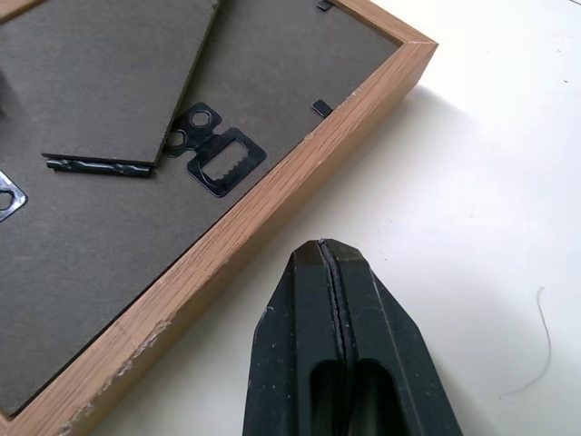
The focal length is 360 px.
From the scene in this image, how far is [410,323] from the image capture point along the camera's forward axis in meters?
0.066

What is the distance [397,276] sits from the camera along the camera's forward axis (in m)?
0.109

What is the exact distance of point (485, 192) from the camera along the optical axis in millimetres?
121

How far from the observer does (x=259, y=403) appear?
5.5 centimetres

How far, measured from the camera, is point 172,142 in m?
0.109

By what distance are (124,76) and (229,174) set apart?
51mm

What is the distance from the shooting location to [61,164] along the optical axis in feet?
0.339

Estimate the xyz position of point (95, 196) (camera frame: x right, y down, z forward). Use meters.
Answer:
(-0.053, -0.006, 0.099)

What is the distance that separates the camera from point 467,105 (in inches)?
5.47

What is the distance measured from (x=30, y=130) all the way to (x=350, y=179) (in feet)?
0.334

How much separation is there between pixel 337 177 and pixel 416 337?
0.068 metres

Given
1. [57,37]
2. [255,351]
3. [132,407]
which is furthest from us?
[57,37]

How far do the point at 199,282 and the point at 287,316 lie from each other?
30 millimetres

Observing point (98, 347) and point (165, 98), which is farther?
point (165, 98)

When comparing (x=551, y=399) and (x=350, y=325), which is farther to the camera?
(x=551, y=399)

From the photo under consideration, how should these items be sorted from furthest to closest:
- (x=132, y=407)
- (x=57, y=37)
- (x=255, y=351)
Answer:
(x=57, y=37), (x=132, y=407), (x=255, y=351)

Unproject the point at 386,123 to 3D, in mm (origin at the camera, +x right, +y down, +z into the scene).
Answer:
(38, -36, 136)

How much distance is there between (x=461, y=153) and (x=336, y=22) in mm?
66

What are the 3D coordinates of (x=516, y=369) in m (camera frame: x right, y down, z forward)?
(0.063, 0.041, 0.096)

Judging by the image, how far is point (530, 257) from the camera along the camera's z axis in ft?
0.364

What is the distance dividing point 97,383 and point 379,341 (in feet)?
0.203

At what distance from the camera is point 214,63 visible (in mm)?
122

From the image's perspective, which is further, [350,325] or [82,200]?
[82,200]
